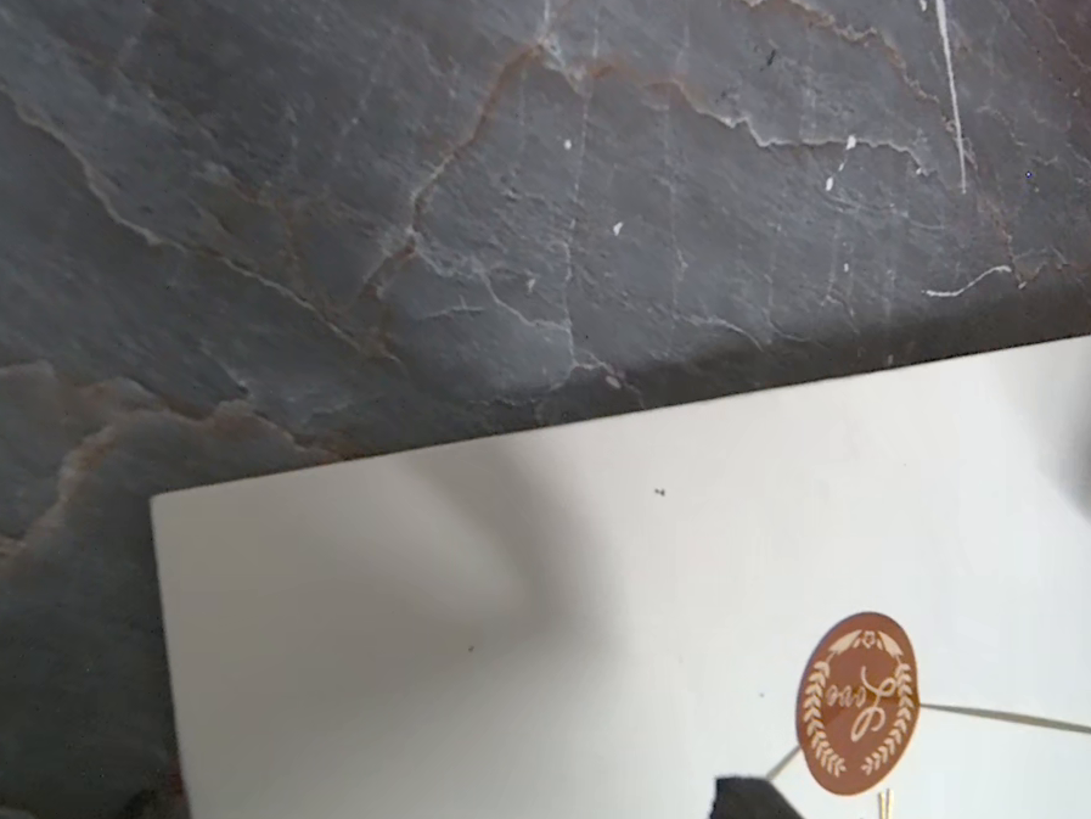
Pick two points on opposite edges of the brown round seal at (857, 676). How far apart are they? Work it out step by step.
True span ≈ 3.3 cm
Endpoints: (857, 613), (857, 794)
Span in the image = 794 − 613 = 181 px
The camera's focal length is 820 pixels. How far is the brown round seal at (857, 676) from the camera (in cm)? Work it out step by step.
Distance from the camera = focal length × true span ÷ span in the image = 820 × 3.3 ÷ 181 = 15.0 cm
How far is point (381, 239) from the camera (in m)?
0.107
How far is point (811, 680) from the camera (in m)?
0.151
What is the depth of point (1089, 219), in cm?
20.1
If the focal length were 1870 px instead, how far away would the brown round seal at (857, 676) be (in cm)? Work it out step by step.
Distance from the camera = focal length × true span ÷ span in the image = 1870 × 3.3 ÷ 181 = 34.1 cm
